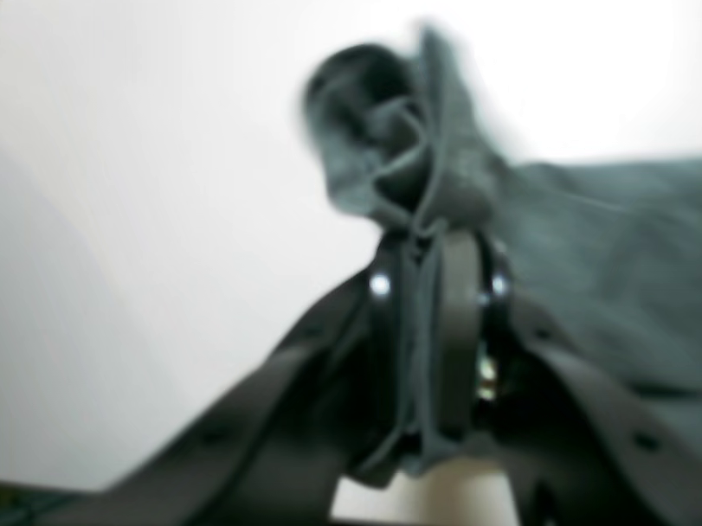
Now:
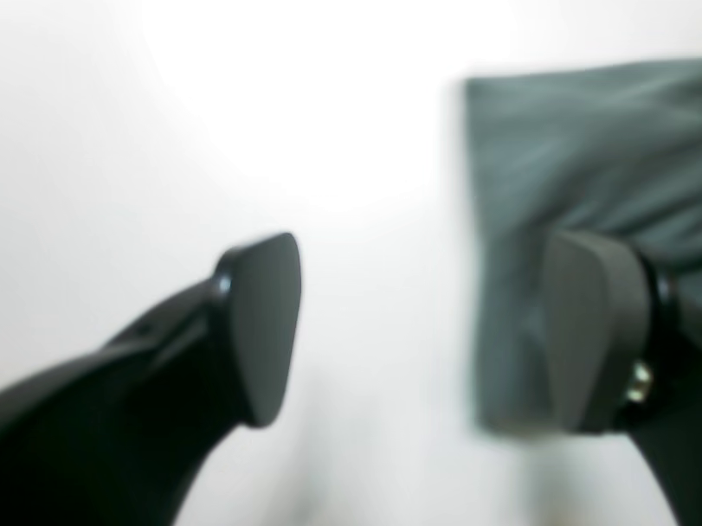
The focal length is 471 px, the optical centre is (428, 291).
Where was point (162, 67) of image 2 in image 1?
[513, 45]
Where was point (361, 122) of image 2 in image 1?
[684, 100]
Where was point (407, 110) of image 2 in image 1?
out of view
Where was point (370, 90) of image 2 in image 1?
[698, 71]
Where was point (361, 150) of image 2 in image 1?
[680, 126]
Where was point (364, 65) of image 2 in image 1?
[697, 47]
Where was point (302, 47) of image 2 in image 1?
[639, 29]
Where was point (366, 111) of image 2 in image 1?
[691, 90]
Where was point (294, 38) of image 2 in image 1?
[633, 21]
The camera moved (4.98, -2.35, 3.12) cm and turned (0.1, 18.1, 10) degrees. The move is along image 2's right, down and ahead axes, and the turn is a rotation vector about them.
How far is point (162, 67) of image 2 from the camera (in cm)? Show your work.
Same point in image 1: (513, 45)
Lens distortion: small
Corrected for the turn = (513, 45) rotated by (-0.1, -18.1, -10) degrees = (319, 46)
Shift in x = 319 - 162 = 157 px
Pixels from centre = 319 - 428 = -109 px
Depth = (focal length × move right - pixels from centre × move ahead) / shift = (471 × 4.98 - (-109) × 3.12) / 157 = (2345.58 - (-340.08)) / 157 = 2685.66 / 157 = 17.1 cm
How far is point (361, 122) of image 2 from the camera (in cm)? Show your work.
Same point in image 1: (684, 100)
Lens distortion: small
Corrected for the turn = (684, 100) rotated by (-0.1, -18.1, -10) degrees = (483, 94)
Shift in x = 483 - 361 = 122 px
Pixels from centre = 483 - 428 = 55 px
Depth = (focal length × move right - pixels from centre × move ahead) / shift = (471 × 4.98 - 55 × 3.12) / 122 = (2345.58 - 171.6) / 122 = 2173.98 / 122 = 17.8 cm
